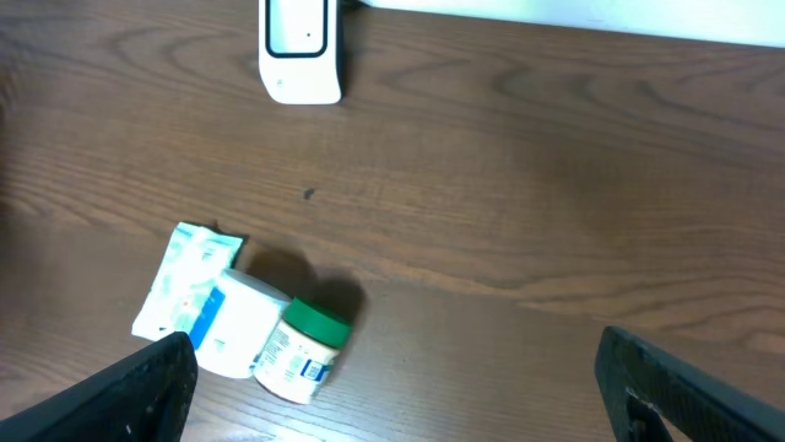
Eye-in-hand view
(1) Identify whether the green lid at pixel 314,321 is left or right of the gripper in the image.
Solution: Left
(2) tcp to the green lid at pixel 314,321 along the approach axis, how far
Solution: 0.230 meters
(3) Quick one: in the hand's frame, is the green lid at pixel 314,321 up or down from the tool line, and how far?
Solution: Down: 0.172 meters
